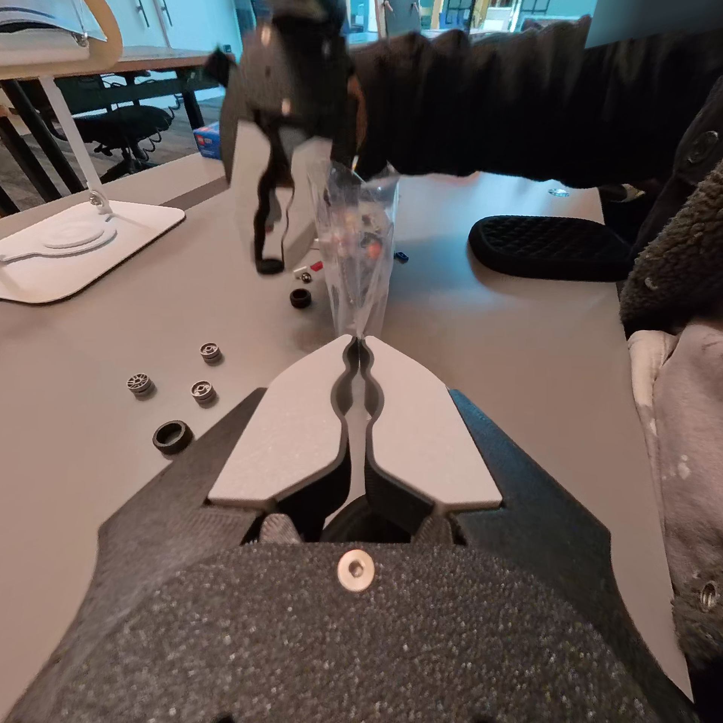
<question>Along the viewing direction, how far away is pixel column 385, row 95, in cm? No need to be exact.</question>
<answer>26 centimeters</answer>
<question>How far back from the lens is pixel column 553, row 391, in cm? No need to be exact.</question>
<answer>24 centimeters</answer>
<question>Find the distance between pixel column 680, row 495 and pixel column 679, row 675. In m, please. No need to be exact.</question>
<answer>0.09 meters</answer>
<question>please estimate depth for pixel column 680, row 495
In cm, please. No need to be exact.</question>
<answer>18 centimeters</answer>
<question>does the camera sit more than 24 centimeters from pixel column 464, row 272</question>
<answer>Yep</answer>
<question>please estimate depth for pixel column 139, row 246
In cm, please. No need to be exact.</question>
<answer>36 centimeters</answer>
